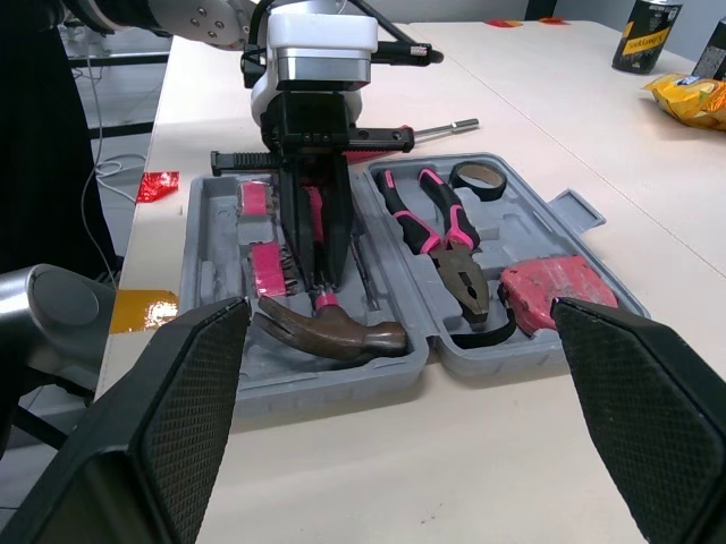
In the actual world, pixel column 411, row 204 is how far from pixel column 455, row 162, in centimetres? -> 7.0 centimetres.
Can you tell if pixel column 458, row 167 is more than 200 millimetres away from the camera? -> Yes.
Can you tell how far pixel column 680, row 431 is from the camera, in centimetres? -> 6.3 centimetres.
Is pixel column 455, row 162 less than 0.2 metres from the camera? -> No.
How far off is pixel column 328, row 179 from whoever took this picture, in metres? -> 0.257 metres.
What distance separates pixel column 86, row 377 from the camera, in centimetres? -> 38.2 centimetres.
